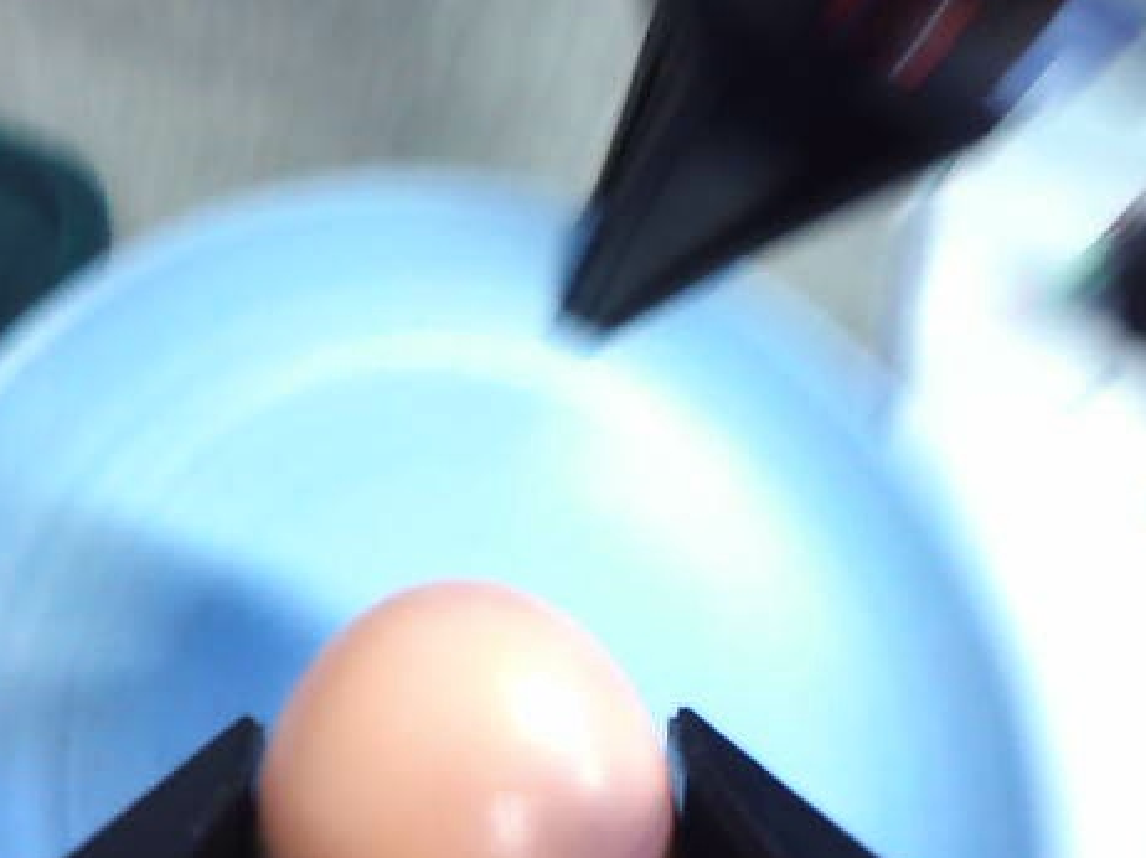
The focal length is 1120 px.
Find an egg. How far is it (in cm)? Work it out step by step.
Location: (465, 784)
Edges: (259, 825), (673, 825)
Size in the image = 673 − 259 = 414 px
True size ≈ 3.8 cm
Depth = focal length × true size ÷ size in the image = 1120 × 3.8 ÷ 414 = 10.3 cm
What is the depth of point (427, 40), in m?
0.363
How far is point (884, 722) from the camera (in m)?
0.240
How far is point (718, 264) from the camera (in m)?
0.211
